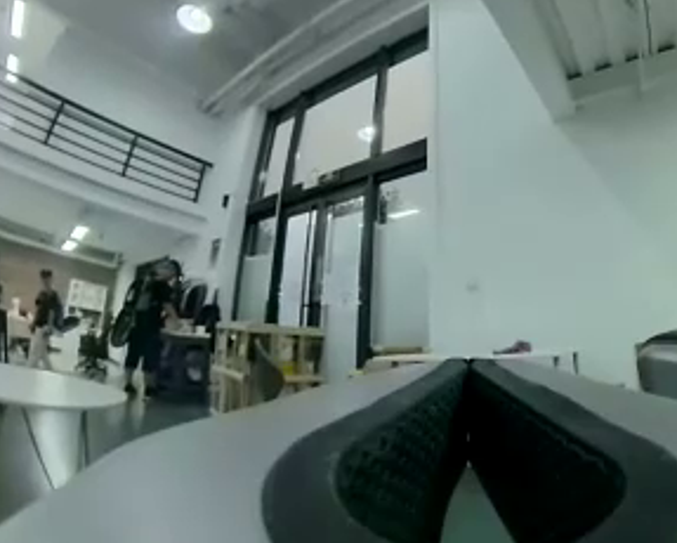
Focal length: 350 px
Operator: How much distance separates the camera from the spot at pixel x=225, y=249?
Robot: 15.7 ft
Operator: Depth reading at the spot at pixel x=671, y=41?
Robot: 4.1 ft
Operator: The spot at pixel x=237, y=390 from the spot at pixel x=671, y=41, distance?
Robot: 11.4 ft
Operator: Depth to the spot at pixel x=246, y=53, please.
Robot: 15.9 ft
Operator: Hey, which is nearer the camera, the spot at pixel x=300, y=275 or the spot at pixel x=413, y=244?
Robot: the spot at pixel x=413, y=244
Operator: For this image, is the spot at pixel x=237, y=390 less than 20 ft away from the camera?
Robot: yes
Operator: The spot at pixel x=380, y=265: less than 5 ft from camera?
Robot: no
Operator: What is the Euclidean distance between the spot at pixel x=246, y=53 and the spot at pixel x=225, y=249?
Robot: 9.4 ft
